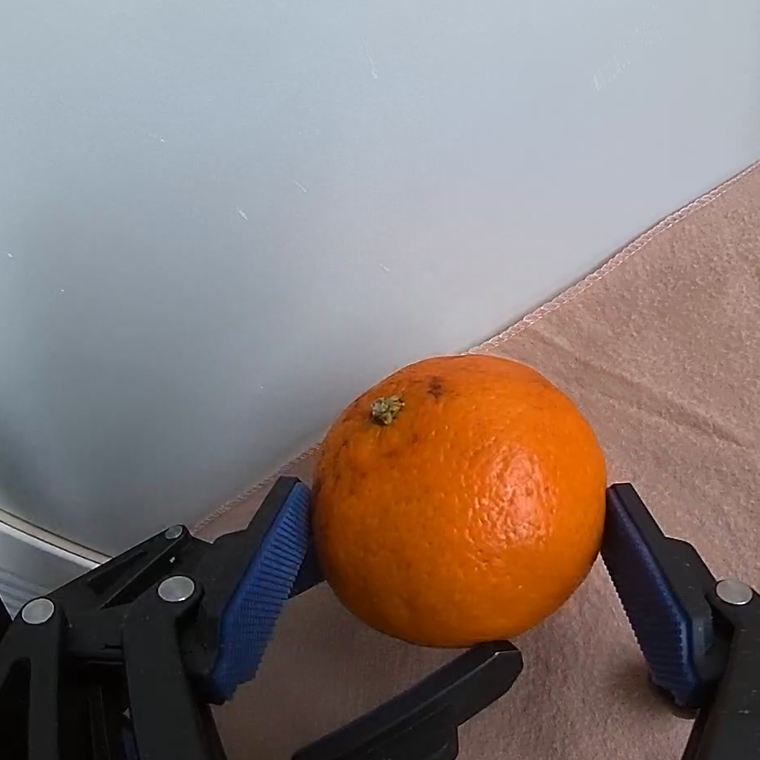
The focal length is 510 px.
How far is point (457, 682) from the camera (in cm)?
8.8
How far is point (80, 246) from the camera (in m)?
0.110
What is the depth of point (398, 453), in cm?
9.9
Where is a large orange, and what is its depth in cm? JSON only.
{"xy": [462, 479], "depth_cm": 9.3}
